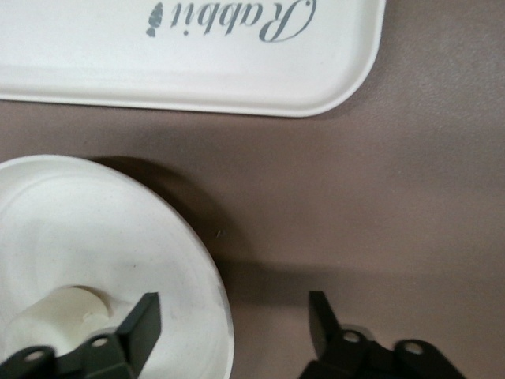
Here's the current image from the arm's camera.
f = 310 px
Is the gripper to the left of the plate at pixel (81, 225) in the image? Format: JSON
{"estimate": false}
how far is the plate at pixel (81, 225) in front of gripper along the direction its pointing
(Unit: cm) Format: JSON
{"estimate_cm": 3.4}
